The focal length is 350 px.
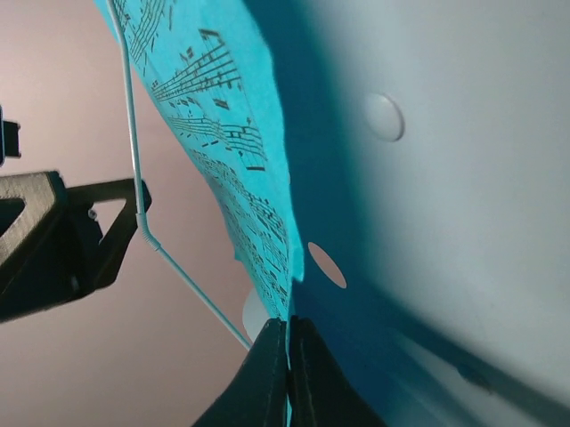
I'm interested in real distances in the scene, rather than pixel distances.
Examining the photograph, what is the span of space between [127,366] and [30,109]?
0.41 metres

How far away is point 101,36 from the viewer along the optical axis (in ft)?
1.39

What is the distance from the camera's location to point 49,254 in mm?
196

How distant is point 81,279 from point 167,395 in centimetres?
51.2

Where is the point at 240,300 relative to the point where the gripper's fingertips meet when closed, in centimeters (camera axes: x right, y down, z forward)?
(-8.0, 12.3, 53.5)

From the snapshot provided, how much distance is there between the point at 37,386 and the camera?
1.711ft

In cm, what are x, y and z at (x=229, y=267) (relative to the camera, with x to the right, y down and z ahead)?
(-9.4, 9.4, 60.6)

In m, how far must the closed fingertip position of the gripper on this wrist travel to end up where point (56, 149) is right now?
0.46

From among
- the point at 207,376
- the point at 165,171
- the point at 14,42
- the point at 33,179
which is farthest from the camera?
the point at 207,376

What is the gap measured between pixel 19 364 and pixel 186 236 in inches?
11.74

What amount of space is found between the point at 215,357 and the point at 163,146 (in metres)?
0.39

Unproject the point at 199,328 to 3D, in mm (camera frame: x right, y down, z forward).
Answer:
(-148, 202, 607)

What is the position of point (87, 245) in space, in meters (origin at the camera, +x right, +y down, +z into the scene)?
(-0.114, 0.018, 0.201)

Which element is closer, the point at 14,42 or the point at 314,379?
the point at 314,379

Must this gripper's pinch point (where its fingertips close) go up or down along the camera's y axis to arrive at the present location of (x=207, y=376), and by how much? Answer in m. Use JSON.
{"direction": "down", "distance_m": 0.268}

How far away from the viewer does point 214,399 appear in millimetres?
657

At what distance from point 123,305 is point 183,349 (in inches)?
5.37

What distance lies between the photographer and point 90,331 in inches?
20.92

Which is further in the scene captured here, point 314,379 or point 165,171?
point 165,171

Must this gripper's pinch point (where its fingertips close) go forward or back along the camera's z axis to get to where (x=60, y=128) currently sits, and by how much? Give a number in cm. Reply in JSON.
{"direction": "forward", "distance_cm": 33.8}

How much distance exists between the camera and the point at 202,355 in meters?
0.62

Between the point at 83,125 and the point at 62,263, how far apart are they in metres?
0.31

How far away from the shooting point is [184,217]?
0.55 m

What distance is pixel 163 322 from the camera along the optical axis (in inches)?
22.76

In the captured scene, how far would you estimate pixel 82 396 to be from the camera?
0.55m

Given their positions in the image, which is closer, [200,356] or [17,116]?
[17,116]

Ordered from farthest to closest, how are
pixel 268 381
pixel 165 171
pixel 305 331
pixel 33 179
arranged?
pixel 165 171, pixel 33 179, pixel 305 331, pixel 268 381
